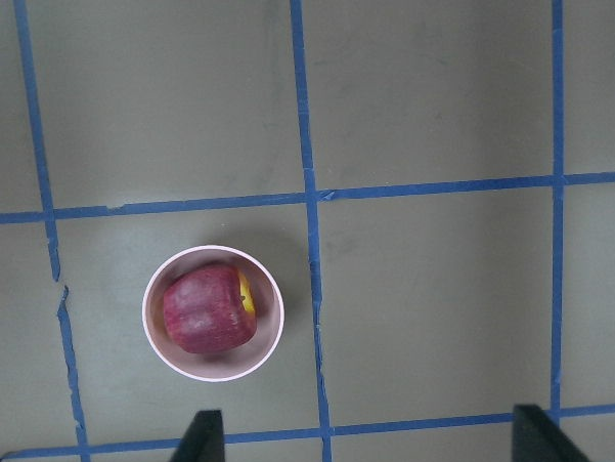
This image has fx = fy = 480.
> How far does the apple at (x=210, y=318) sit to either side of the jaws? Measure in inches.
Maybe 4.4 inches to the left.
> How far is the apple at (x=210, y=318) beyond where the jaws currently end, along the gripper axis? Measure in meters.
Roughly 0.230 meters ahead of the tips.
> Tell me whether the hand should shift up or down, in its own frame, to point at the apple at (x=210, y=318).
Shift down.
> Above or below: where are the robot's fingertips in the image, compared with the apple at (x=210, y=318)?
In the image, the robot's fingertips are below the apple at (x=210, y=318).
